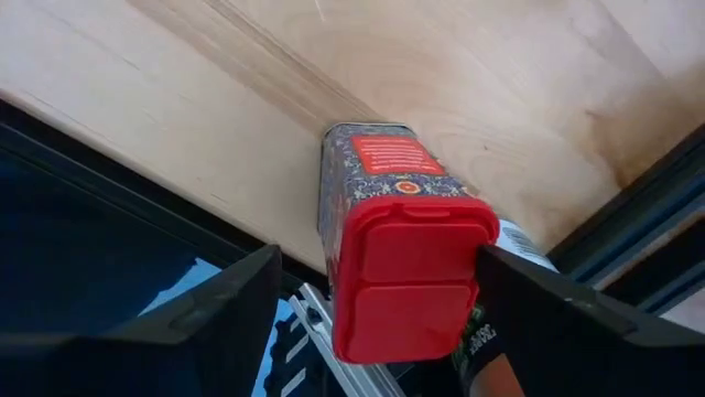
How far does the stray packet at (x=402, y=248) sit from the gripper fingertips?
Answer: 0.3 inches, roughly.
